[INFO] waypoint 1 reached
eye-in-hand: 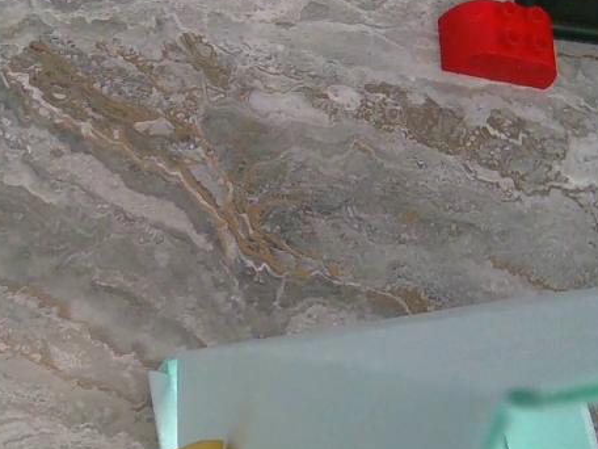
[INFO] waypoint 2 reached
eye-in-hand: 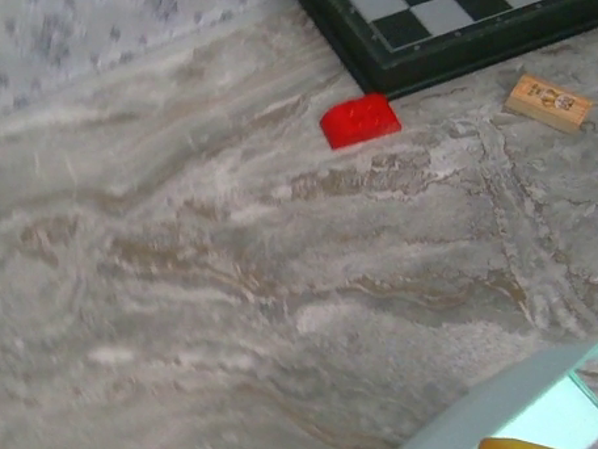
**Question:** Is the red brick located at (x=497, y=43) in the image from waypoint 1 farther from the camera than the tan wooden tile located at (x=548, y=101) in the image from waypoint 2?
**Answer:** no

